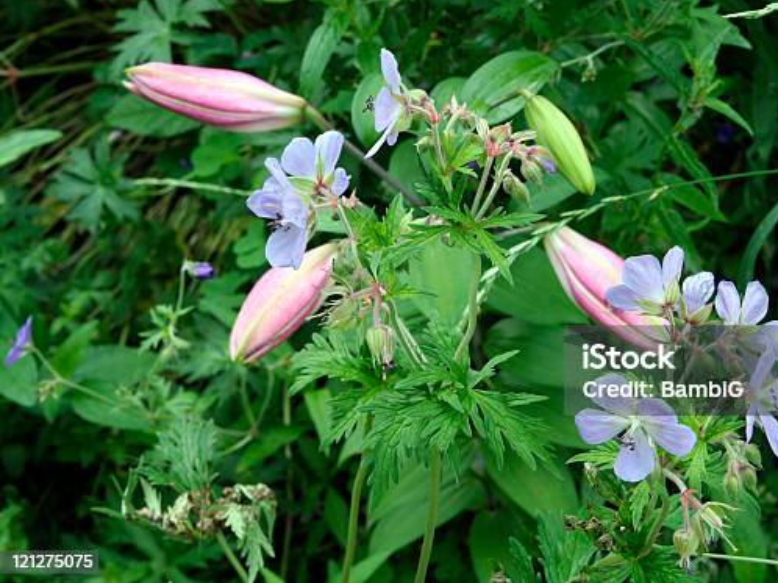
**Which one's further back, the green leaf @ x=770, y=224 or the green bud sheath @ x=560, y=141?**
green leaf

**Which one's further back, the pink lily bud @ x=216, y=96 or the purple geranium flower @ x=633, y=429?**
pink lily bud

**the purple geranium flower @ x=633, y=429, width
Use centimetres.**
3.8

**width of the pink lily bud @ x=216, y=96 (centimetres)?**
2.5

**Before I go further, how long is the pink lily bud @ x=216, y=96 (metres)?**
0.081

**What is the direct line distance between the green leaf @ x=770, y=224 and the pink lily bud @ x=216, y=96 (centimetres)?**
27.6

